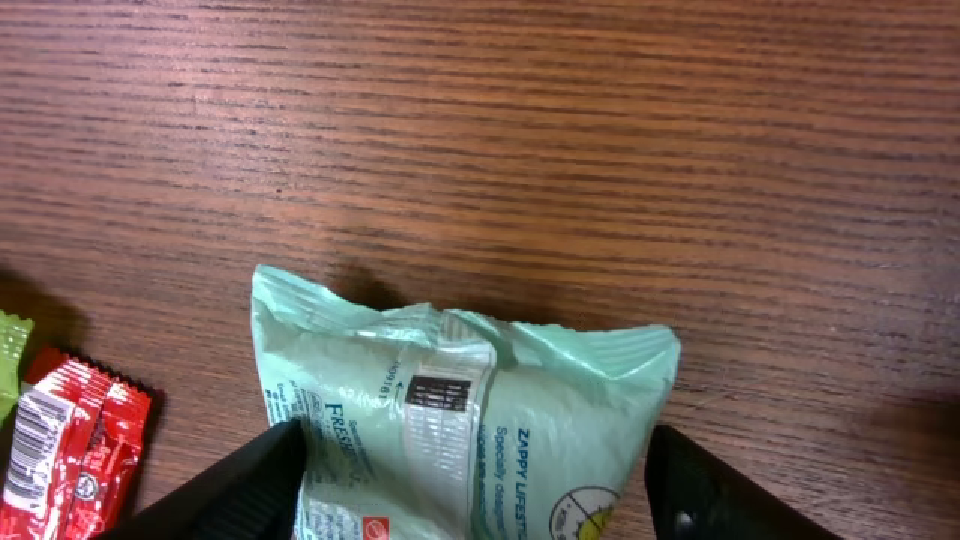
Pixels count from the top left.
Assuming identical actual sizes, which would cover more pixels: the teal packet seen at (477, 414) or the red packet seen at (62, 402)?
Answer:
The teal packet.
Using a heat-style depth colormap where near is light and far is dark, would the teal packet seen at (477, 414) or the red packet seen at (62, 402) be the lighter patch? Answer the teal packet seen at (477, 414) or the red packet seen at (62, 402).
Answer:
The teal packet.
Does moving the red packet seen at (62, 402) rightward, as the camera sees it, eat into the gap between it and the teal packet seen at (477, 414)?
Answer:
Yes.
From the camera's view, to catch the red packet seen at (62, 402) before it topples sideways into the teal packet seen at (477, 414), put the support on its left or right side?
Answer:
Right.
